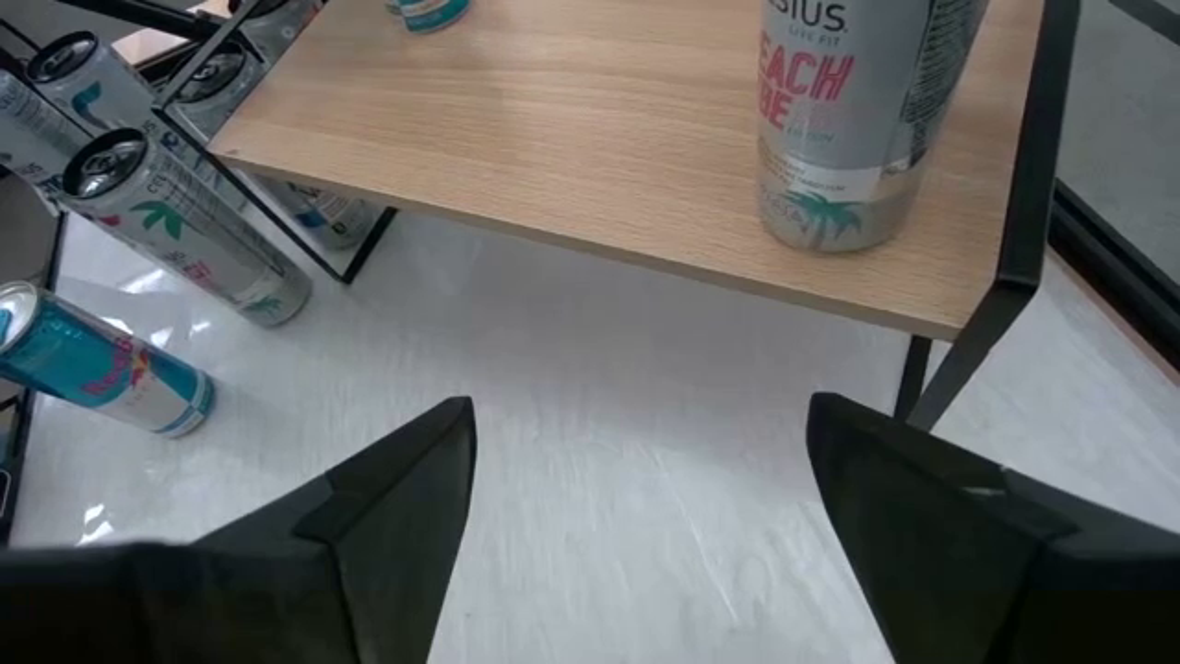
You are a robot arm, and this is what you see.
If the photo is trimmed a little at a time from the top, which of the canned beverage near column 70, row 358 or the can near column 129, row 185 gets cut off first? The can
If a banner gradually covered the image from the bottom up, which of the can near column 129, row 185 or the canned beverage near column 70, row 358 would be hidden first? The canned beverage
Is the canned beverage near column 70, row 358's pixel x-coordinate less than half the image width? Yes
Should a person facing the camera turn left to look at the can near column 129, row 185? No
